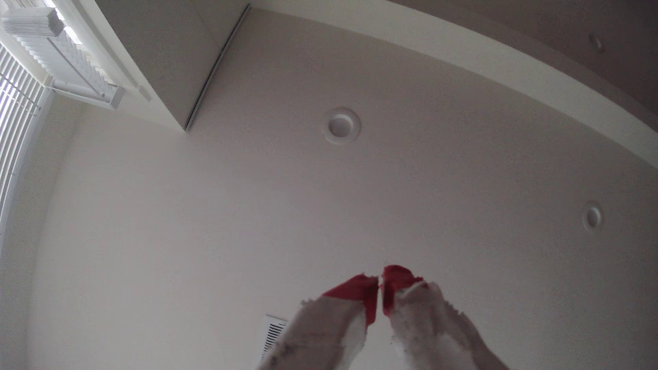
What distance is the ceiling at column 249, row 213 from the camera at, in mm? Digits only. 1052
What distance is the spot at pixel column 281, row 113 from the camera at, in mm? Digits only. 1113
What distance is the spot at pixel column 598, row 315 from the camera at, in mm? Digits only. 1011
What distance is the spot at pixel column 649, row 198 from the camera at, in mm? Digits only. 1097
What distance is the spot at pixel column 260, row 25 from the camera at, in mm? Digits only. 1182
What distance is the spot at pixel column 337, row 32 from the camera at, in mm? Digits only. 1180
